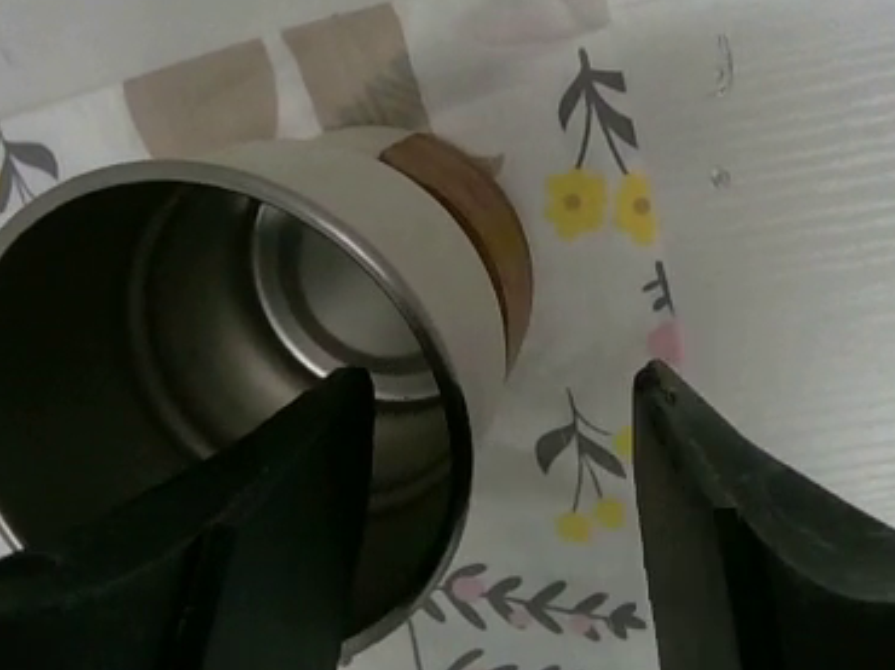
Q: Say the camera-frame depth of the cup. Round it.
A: Approx. 17 centimetres
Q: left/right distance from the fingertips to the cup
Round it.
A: 6 centimetres to the left
